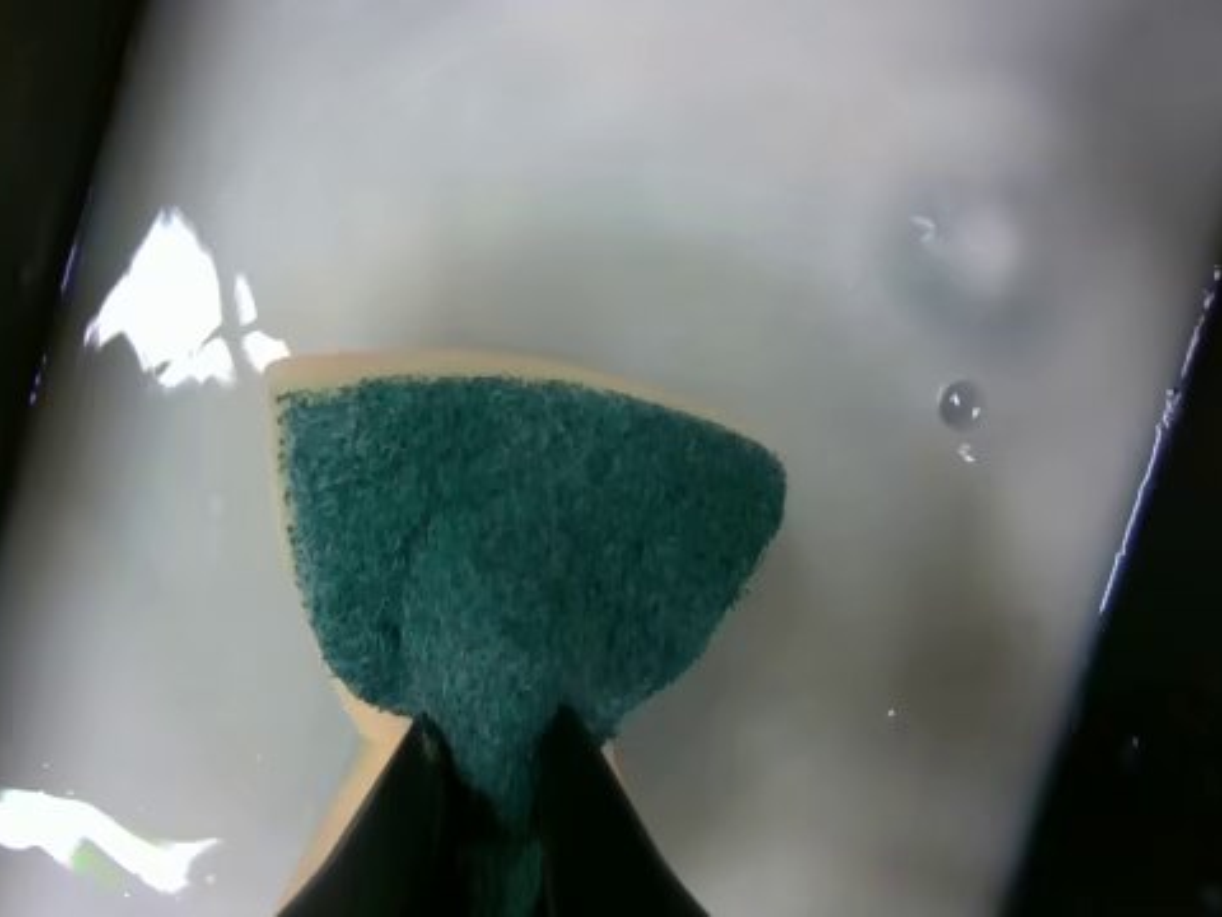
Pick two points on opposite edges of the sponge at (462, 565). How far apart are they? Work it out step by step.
True size ≈ 5.3 cm
Edge pixels: (276, 439), (651, 694)
Size in pixels = √((651 - 276)² + (694 - 439)²) = 453 px
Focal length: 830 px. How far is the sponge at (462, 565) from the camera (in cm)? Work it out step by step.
Distance = focal length × true size / size in pixels = 830 × 5.3 / 453 = 9.7 cm
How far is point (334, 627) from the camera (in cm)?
9.5
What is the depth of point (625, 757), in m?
0.131
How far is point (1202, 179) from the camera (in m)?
0.130
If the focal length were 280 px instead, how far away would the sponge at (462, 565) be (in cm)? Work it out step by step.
Distance = focal length × true size / size in pixels = 280 × 5.3 / 453 = 3.3 cm
